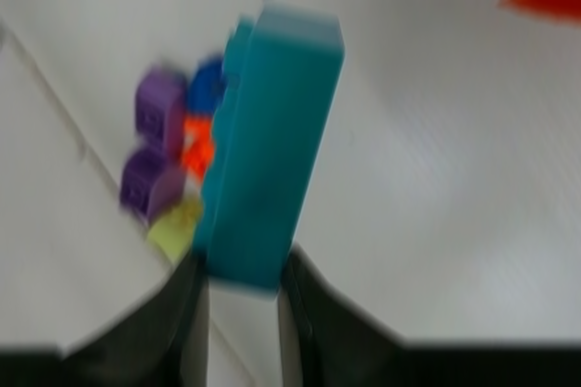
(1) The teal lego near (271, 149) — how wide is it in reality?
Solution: 2.4cm
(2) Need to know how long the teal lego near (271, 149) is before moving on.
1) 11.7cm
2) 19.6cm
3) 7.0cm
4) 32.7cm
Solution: 3
